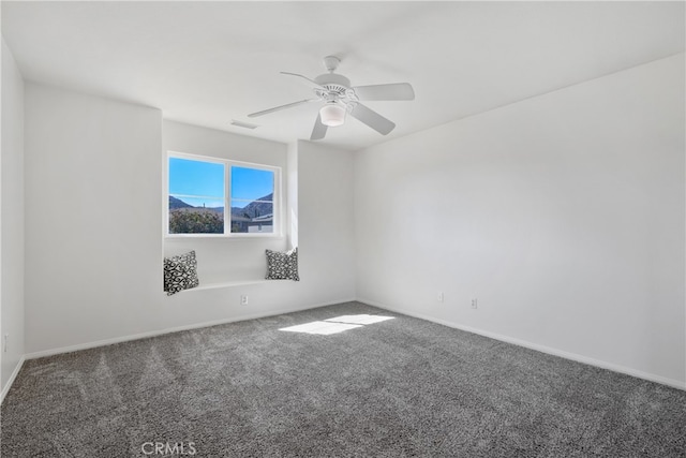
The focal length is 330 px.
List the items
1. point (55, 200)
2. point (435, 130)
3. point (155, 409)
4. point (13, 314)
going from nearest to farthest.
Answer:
point (155, 409) < point (13, 314) < point (55, 200) < point (435, 130)

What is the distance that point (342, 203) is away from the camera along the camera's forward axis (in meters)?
5.39

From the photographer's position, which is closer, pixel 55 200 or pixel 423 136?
pixel 55 200

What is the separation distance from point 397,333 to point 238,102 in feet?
10.0

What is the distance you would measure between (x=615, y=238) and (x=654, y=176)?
1.82ft

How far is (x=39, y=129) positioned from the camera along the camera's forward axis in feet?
9.96

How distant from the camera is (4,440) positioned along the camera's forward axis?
1.82 metres

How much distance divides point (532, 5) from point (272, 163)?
3809 millimetres

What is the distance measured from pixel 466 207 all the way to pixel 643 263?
5.48 ft

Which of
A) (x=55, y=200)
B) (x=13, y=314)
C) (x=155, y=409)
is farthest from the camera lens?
(x=55, y=200)

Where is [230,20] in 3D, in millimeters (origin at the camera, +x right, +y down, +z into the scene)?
(-718, -1333, 2113)

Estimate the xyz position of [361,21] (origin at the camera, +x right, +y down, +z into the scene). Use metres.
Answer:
(0.12, -1.33, 2.12)

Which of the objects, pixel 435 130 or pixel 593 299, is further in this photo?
pixel 435 130

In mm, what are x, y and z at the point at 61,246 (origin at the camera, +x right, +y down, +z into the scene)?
(-2675, 163, 3133)

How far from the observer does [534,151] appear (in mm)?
3316

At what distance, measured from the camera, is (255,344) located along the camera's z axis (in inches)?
133

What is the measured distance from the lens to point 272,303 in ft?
15.0

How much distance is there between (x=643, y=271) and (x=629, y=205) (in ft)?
1.80

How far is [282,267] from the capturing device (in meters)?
4.81

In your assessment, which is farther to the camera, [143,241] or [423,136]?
[423,136]

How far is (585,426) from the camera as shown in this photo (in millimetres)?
1980

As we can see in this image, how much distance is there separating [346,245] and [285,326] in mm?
1839

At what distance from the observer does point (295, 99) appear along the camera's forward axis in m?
3.35
